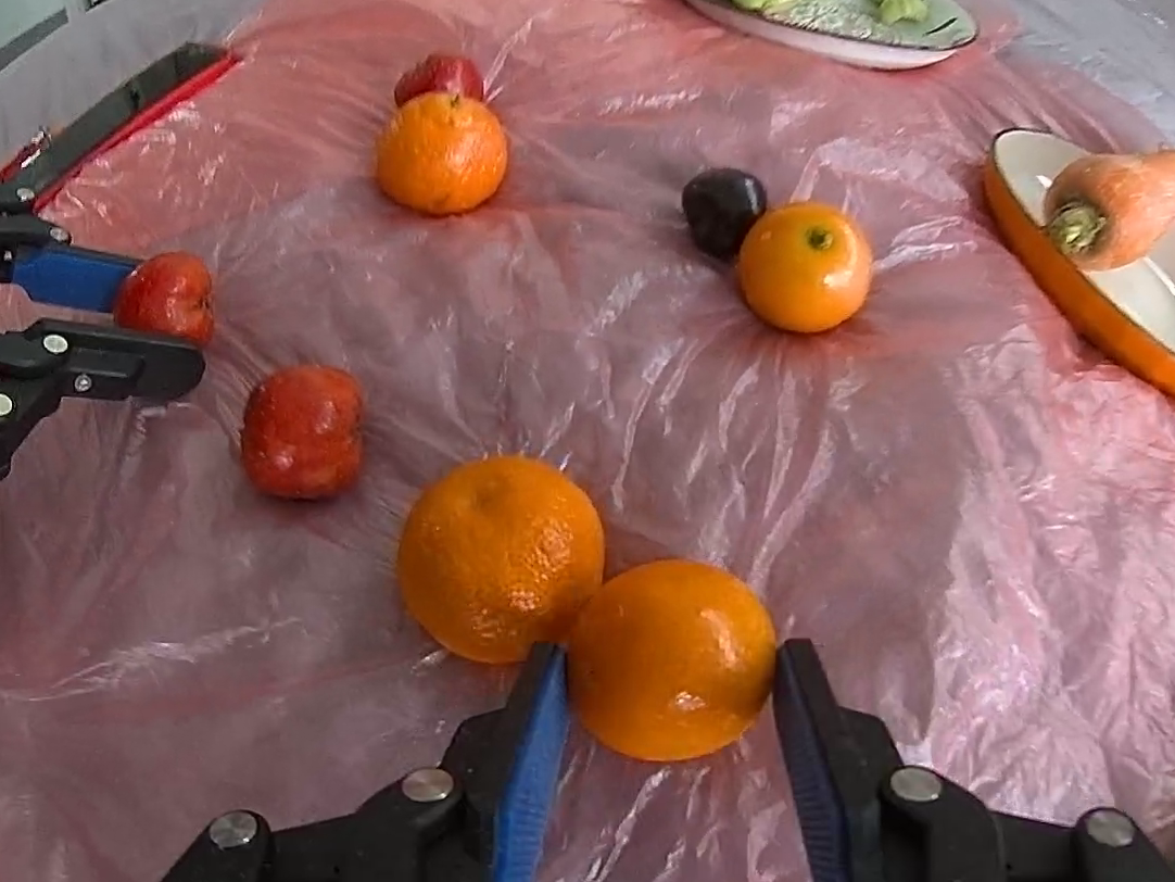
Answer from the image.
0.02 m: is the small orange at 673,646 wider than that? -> yes
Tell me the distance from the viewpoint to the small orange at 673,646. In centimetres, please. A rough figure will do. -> 11 cm
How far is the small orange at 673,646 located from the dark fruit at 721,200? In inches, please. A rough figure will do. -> 6 in
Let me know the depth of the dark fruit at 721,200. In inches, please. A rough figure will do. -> 8 in
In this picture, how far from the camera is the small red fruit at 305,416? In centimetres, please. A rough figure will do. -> 14 cm
